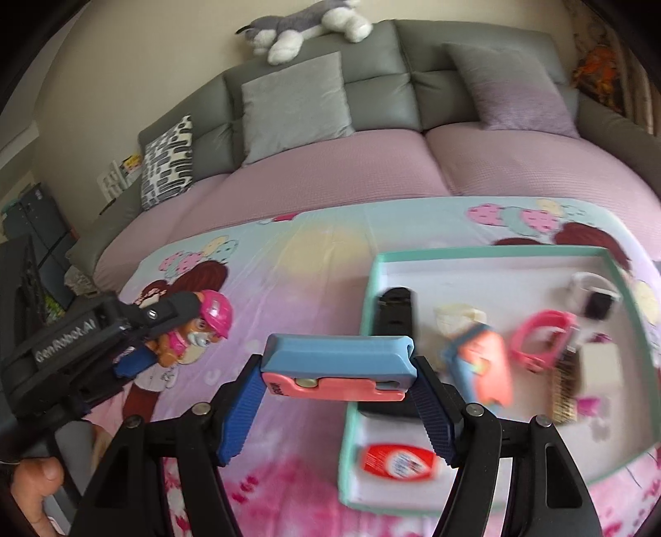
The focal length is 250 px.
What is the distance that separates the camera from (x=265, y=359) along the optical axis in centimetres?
10.7

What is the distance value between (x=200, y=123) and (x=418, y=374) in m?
1.343

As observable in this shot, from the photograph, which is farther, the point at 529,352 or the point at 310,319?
the point at 310,319

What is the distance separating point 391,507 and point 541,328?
0.199m

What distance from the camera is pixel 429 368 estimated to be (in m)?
0.100

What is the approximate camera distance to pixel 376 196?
0.429 metres

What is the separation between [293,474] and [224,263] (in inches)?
13.09

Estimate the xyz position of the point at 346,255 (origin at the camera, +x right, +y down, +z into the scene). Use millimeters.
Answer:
(14, -45, 318)

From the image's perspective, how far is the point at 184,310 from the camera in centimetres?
13.1

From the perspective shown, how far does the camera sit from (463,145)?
0.506m

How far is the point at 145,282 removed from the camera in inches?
17.34

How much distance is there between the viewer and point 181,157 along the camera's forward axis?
2.866ft

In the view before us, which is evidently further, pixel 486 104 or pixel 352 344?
pixel 486 104

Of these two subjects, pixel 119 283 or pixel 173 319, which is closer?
pixel 173 319

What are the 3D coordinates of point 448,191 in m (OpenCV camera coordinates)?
(0.221, -0.195, 0.435)

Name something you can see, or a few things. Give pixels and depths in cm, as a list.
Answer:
- teal tray (351, 413): 16.6 cm
- rigid blue-and-pink case (337, 365): 10.3 cm

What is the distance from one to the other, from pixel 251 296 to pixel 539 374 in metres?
0.333

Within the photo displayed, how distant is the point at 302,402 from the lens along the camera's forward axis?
0.212 metres
